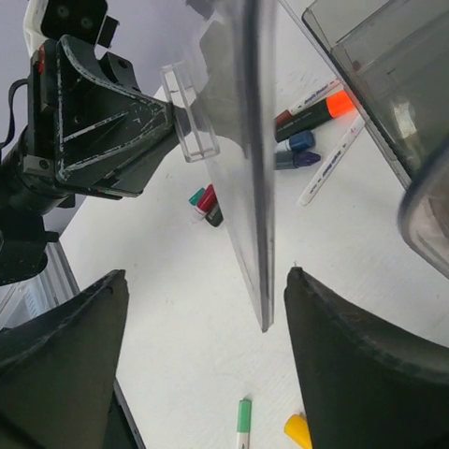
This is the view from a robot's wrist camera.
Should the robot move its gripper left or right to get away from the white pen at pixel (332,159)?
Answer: Left
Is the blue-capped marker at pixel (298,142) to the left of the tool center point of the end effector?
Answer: No
